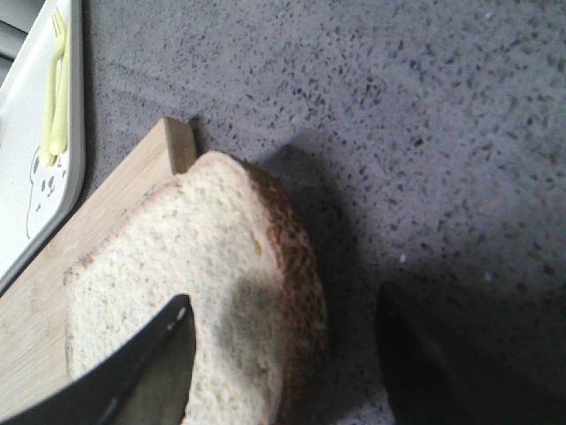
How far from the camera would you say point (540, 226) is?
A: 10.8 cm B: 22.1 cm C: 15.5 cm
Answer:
A
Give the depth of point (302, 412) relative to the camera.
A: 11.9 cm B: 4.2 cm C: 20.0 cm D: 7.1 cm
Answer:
A
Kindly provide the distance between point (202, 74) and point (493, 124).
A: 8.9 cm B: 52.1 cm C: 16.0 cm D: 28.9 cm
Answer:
C
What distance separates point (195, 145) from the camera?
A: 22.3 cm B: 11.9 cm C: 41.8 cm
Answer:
A
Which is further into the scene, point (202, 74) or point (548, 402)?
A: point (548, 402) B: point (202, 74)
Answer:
B
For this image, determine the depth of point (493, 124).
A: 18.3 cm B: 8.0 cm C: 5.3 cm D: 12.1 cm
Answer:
D
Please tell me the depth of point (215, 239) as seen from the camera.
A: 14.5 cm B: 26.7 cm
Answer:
A
